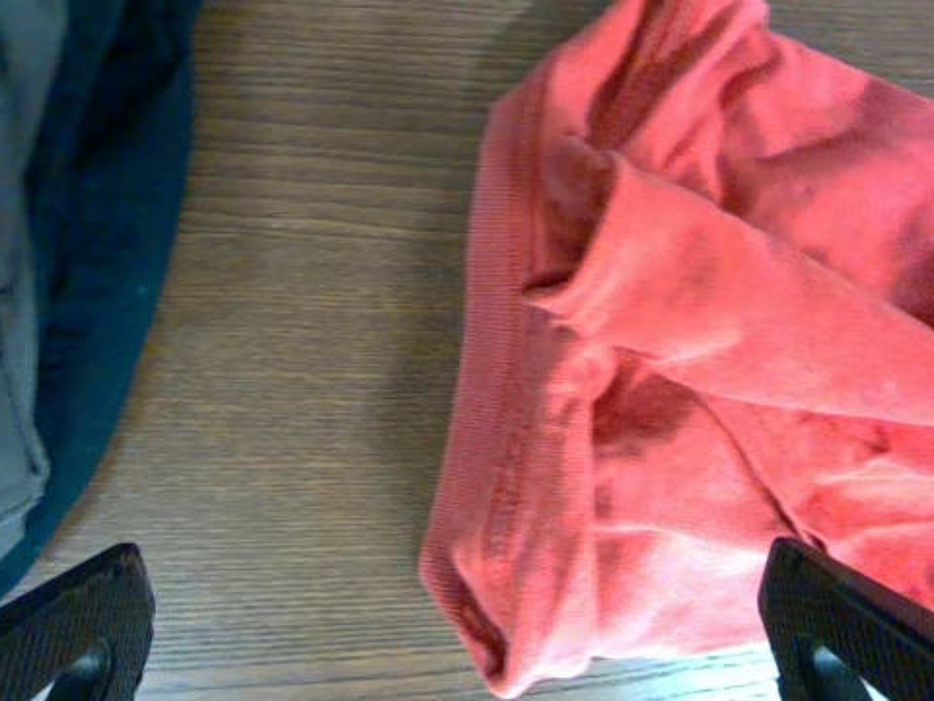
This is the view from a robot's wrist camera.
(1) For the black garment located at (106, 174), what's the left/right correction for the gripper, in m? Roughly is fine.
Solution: left 0.10 m
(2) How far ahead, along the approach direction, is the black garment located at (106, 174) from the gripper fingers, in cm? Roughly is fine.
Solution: around 12 cm
